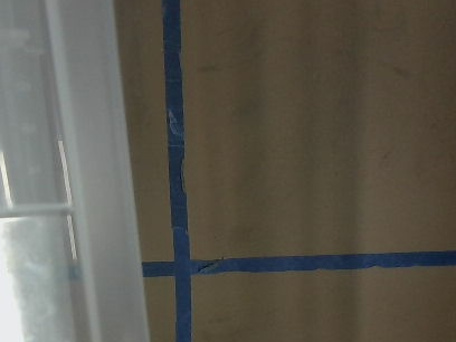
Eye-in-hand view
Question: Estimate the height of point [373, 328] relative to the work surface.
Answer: It's 0.0 cm up.

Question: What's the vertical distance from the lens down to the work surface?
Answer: The camera is at 30.8 cm.

